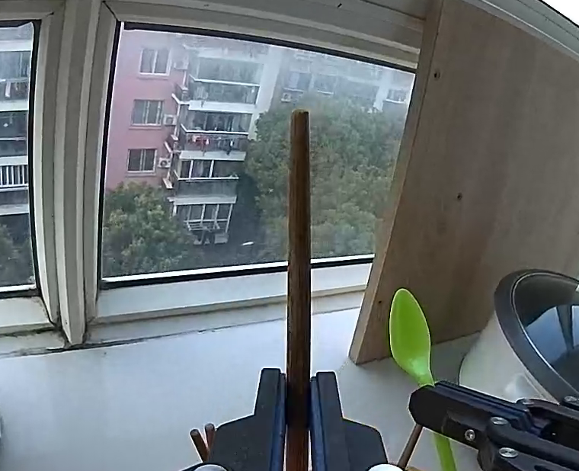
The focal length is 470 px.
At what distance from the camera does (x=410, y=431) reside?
1.502ft

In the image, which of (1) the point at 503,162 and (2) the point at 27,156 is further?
(1) the point at 503,162

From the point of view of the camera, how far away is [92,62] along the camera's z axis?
0.33 m

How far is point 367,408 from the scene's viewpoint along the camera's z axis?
0.47 metres

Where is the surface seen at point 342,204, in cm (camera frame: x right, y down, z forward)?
(6.8, -4.0, 60.3)

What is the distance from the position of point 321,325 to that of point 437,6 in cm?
38.8

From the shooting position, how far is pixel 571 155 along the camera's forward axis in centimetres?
59.0

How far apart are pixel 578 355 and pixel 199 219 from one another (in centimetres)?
42.8

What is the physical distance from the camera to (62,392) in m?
0.39

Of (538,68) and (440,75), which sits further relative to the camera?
(538,68)

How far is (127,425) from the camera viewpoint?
15.09 inches

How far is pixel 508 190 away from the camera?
53.8cm

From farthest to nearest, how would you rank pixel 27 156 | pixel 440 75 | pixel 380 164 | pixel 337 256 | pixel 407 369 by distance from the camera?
pixel 337 256 > pixel 380 164 > pixel 440 75 > pixel 27 156 > pixel 407 369

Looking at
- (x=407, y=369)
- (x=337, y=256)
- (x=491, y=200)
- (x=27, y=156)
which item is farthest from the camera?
(x=337, y=256)

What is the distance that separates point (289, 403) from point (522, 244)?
59.3 cm

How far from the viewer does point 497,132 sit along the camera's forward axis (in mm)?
484

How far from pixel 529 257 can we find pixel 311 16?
482 mm

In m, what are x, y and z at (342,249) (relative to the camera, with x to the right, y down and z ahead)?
(0.073, 0.019, 0.649)

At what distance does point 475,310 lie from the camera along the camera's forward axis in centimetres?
61.1

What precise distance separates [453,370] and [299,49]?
426mm

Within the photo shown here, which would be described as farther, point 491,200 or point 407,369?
point 491,200

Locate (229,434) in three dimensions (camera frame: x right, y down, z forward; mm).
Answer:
(-13, 42, 93)

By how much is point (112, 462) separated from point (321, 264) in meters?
0.38
